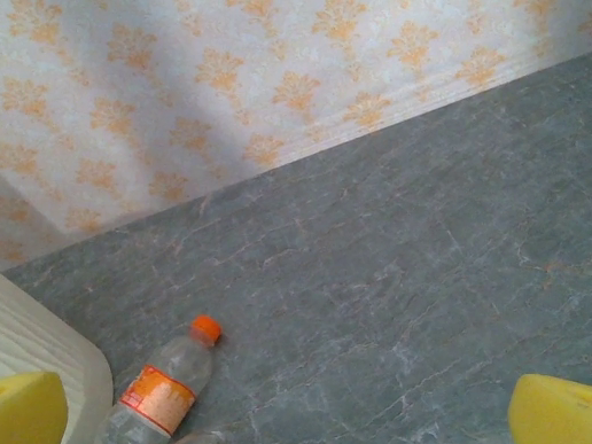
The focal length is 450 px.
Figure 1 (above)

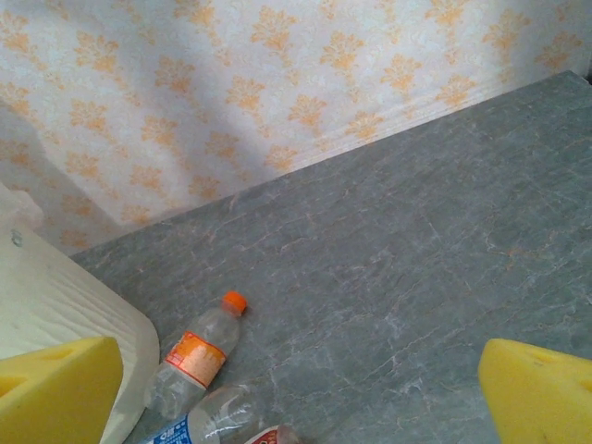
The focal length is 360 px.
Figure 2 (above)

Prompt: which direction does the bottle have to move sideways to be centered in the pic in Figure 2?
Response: right

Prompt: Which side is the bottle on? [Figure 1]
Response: left

